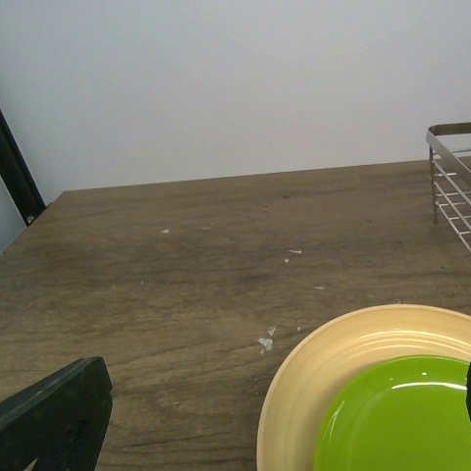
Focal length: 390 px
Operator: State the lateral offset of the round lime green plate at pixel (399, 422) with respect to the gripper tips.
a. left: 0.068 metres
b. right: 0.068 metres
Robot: b.
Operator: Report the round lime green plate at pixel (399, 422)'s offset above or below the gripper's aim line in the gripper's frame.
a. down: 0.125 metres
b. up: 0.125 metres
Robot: a.
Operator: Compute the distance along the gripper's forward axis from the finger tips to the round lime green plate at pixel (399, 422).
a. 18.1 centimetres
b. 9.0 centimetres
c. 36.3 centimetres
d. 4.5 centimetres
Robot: b.
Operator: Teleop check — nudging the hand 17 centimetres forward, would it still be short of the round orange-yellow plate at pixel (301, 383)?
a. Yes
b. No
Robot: b.
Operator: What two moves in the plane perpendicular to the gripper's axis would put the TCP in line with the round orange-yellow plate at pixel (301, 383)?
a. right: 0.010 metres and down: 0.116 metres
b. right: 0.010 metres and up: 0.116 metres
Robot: a.
